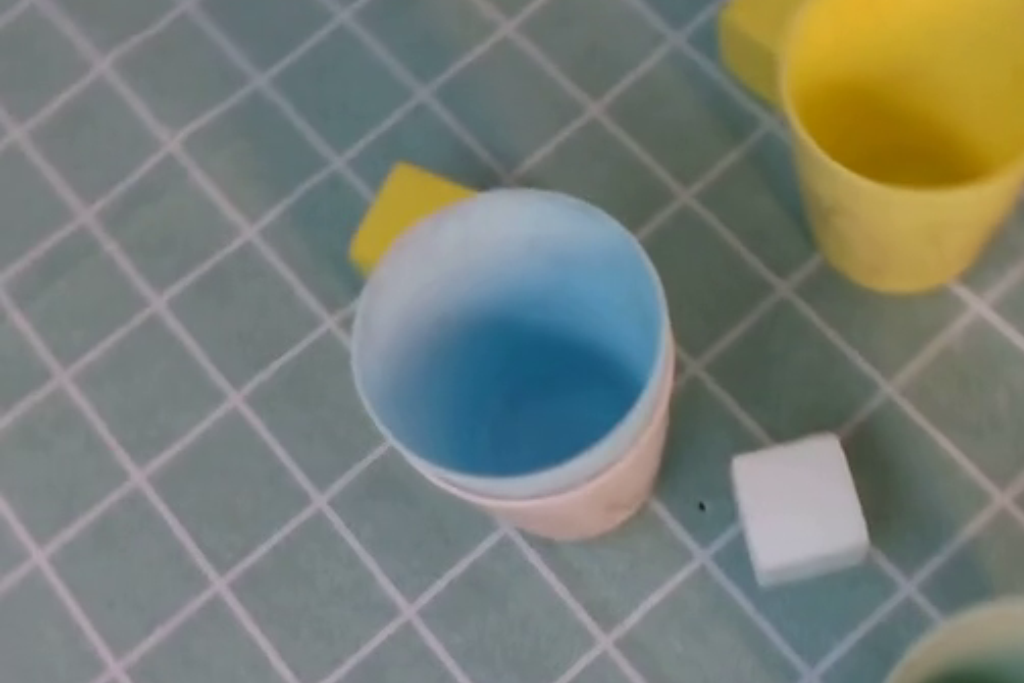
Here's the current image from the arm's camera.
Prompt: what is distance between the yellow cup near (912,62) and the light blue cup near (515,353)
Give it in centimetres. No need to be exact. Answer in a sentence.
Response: The actual distance between the yellow cup near (912,62) and the light blue cup near (515,353) is close to 16 centimetres.

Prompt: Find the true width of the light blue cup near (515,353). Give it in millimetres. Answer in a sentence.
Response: The light blue cup near (515,353) has a width of 75 millimetres.

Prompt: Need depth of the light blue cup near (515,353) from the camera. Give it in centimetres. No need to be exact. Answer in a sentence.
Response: The estimated depth of the light blue cup near (515,353) from the camera is 36 centimetres.

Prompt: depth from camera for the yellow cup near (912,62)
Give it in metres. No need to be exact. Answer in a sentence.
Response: The range from the camera to the yellow cup near (912,62) is 0.39 metres.

